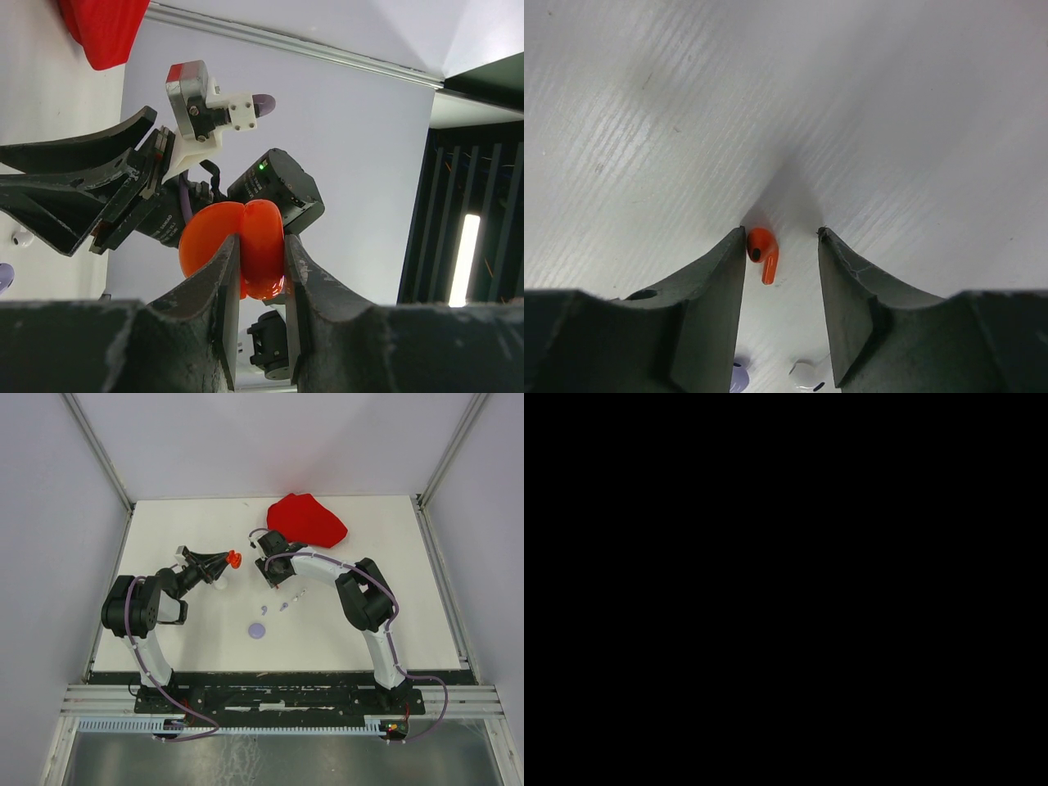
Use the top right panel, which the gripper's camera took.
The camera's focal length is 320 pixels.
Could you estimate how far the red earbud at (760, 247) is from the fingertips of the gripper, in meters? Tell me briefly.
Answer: The red earbud at (760, 247) is 0.012 m away.
